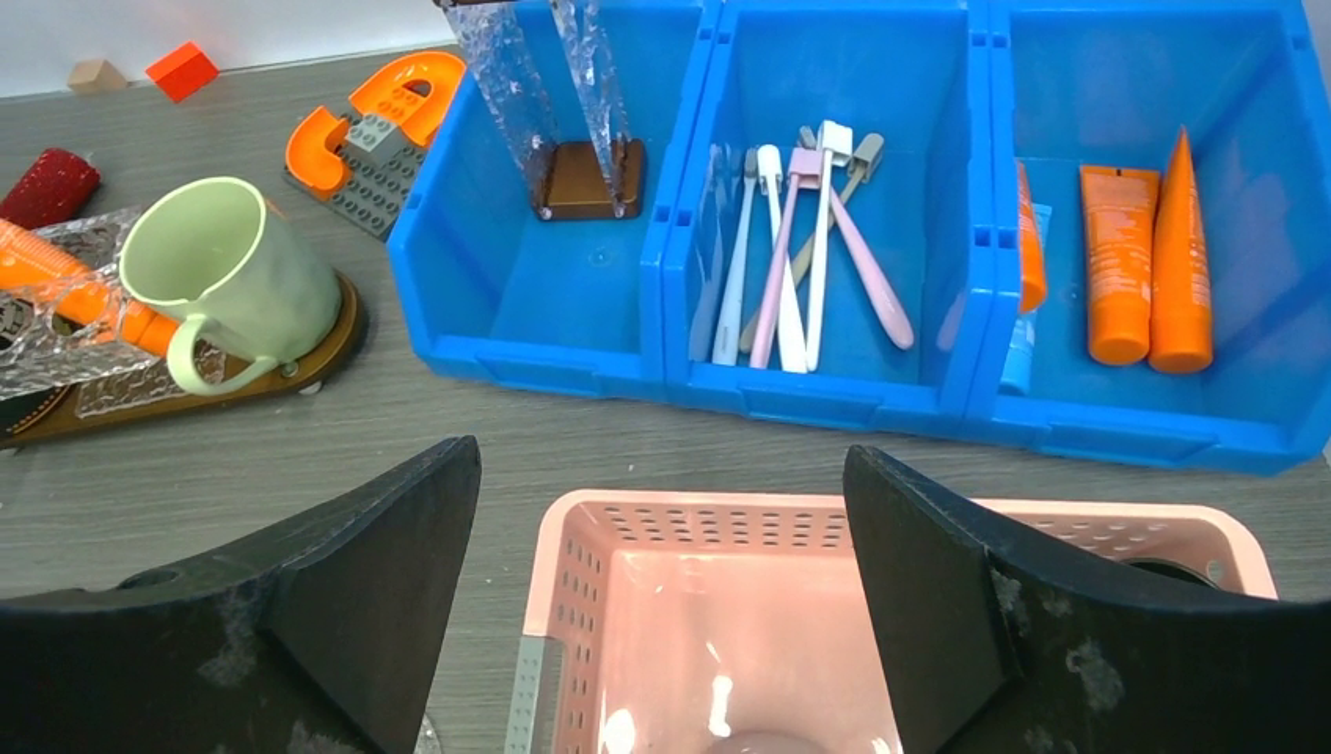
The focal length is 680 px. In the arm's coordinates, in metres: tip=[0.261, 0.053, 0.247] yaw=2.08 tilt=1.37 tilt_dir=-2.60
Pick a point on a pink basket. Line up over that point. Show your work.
Pink basket: pixel (700, 635)
Going straight down, the gripper lands at: (731, 619)
Offset right in the picture ≈ -0.016 m
Offset up in the picture ≈ -0.007 m
Picture right, in the arm's axes = (cos(yaw), sin(yaw)) = (cos(2.08), sin(2.08)) = (-0.487, 0.873)
Picture up, in the arm's axes = (-sin(yaw), cos(yaw)) = (-0.873, -0.487)
Move = offset right × picture right + offset up × picture up = -0.016 × (-0.487, 0.873) + (-0.007) × (-0.873, -0.487) = (0.014, -0.011) m
Target = tip + move = (0.261, 0.053) + (0.014, -0.011) = (0.275, 0.042) m
Distance to move = √(0.014² + (-0.011)²) = 0.018 m
Lined up already (within 0.02 m)? 0.018 < 0.02, so yes
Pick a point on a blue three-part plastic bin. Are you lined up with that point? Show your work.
Blue three-part plastic bin: pixel (556, 307)
Going straight down, the gripper lands at: (731, 619)
Offset right in the picture ≈ -0.111 m
Offset up in the picture ≈ 0.204 m
Picture right, in the arm's axes = (cos(yaw), sin(yaw)) = (cos(2.08), sin(2.08)) = (-0.487, 0.873)
Picture up, in the arm's axes = (-sin(yaw), cos(yaw)) = (-0.873, -0.487)
Move = offset right × picture right + offset up × picture up = -0.111 × (-0.487, 0.873) + 0.204 × (-0.873, -0.487) = (-0.124, -0.196) m
Target = tip + move = (0.261, 0.053) + (-0.124, -0.196) = (0.137, -0.143) m
Distance to move = √((-0.124)² + (-0.196)²) = 0.232 m
Lined up (within 0.02 m)? 0.232 ≥ 0.02, so no
